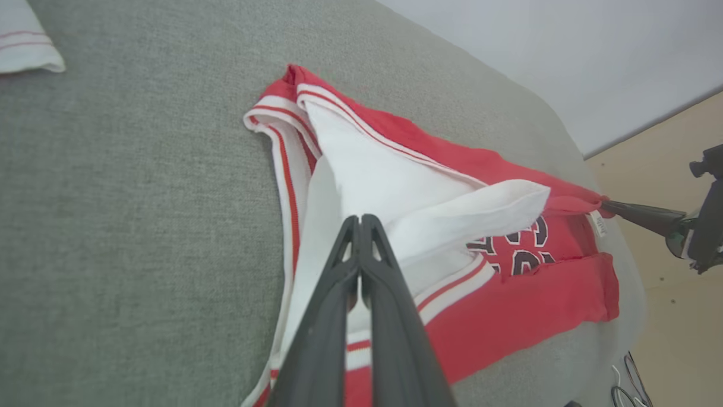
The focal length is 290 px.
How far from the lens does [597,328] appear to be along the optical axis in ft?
1.08

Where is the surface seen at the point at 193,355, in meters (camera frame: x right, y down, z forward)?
(-0.068, 0.062, 0.111)

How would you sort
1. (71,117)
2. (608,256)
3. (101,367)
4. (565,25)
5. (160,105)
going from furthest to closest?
(565,25)
(608,256)
(160,105)
(71,117)
(101,367)

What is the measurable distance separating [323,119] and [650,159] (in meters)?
1.45

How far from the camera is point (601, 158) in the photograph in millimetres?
1221

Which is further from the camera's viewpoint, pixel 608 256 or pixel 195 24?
pixel 608 256

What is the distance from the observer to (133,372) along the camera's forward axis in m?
0.10

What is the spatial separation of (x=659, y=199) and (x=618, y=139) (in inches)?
10.95

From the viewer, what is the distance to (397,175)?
19.2 cm

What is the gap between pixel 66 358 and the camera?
9.0 centimetres

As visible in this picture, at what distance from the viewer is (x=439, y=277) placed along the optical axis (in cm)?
18.9

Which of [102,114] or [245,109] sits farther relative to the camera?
[245,109]

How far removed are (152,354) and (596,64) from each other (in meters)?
1.06

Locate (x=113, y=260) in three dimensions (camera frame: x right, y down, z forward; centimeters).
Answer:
(-9.7, 2.2, 10.6)

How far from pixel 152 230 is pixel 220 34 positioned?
0.425 ft

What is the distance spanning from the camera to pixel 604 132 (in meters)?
1.08

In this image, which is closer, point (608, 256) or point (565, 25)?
point (608, 256)

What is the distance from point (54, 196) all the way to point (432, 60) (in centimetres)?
36.1

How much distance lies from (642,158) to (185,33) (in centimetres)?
152.2

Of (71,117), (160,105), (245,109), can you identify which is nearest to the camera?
(71,117)

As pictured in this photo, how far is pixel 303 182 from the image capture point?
0.531 feet

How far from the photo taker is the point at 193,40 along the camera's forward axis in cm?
16.3

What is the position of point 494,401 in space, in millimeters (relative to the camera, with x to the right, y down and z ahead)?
(97, 143, 199)
